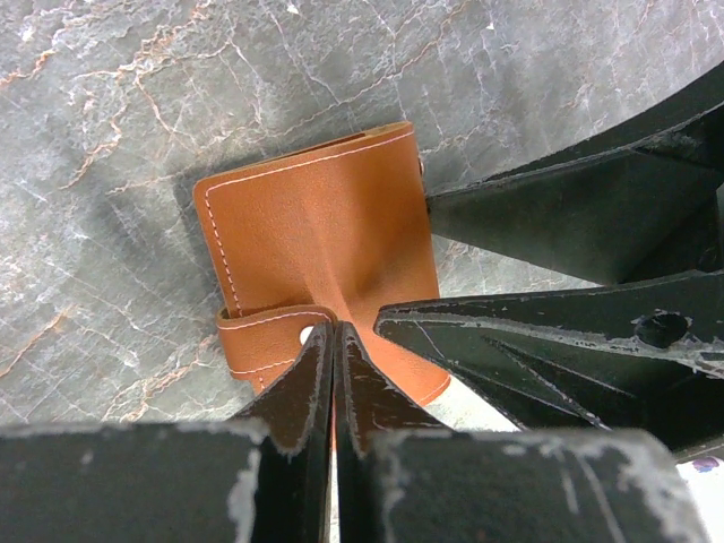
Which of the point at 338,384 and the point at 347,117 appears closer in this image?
the point at 338,384

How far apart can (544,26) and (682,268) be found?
110mm

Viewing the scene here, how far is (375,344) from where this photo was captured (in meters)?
0.17

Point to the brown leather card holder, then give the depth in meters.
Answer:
[317, 226], 0.150 meters

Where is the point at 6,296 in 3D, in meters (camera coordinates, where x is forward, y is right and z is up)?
(0.130, -0.099, -0.007)

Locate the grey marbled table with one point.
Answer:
(23, 170)

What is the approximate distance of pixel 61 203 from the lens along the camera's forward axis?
13.1 centimetres

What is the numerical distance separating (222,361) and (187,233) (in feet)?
0.15

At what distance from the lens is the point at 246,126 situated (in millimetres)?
150

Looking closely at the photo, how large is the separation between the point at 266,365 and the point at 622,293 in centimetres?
10.2

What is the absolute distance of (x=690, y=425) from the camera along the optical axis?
11.7cm

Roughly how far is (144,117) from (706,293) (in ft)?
0.47

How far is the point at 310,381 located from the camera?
0.10 m

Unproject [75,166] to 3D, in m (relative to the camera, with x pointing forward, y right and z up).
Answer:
(0.131, -0.079, 0.029)

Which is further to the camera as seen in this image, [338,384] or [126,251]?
[126,251]

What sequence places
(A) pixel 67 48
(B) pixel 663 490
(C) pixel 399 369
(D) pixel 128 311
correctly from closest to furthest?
(B) pixel 663 490 → (A) pixel 67 48 → (D) pixel 128 311 → (C) pixel 399 369

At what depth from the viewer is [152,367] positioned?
0.507 feet

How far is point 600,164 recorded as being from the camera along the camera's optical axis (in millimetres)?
146

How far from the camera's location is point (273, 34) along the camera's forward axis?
147 mm
